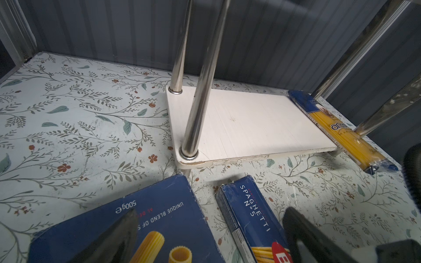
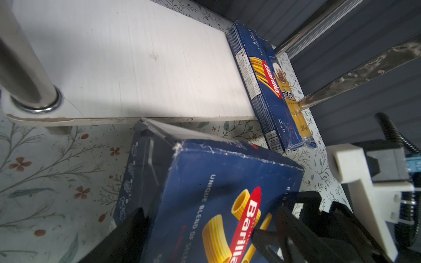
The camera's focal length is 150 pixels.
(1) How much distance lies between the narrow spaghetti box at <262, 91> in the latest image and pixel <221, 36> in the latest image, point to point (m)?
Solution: Best guess: 0.153 m.
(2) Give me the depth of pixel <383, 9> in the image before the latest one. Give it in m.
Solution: Around 0.336 m.
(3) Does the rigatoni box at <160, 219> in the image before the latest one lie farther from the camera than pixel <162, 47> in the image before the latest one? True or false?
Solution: False.
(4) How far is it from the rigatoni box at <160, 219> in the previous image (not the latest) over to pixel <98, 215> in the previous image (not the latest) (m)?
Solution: approx 0.056 m
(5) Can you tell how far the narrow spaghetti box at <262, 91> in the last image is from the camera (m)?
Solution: The depth is 0.279 m.
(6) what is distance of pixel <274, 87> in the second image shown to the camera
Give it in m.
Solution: Roughly 0.285 m.
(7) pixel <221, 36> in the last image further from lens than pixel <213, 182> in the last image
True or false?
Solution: True.
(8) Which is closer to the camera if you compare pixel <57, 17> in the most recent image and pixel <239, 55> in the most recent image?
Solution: Should be pixel <57, 17> in the most recent image.
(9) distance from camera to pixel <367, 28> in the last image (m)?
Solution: Looks like 0.536 m.
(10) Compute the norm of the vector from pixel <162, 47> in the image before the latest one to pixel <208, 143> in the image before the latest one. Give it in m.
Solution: About 0.404 m apart.
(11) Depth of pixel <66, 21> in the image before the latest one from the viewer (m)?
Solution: Roughly 0.396 m from the viewpoint.
